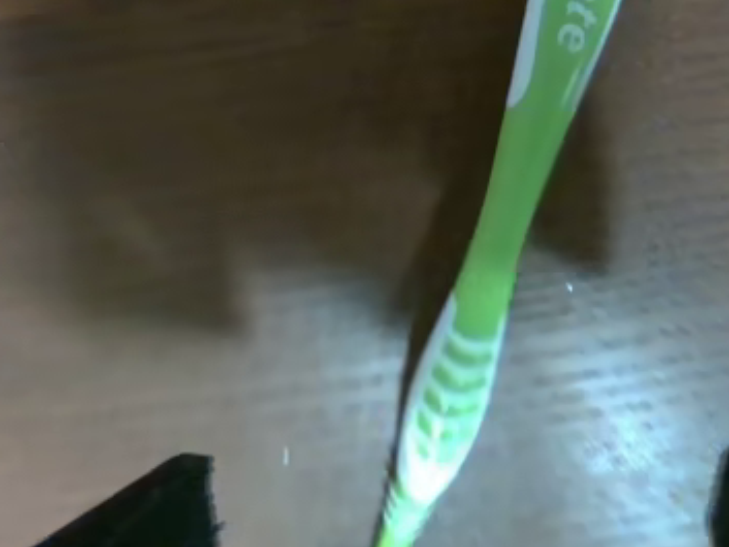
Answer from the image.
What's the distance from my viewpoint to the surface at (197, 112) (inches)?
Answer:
4.4 inches
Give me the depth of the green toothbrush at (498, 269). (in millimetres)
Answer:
109 millimetres
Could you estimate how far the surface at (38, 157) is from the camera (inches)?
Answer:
4.5 inches
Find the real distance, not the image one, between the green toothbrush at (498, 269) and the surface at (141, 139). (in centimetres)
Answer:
6.2 centimetres
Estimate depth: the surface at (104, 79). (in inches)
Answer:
4.3 inches
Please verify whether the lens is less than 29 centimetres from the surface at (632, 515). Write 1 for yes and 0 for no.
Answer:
1
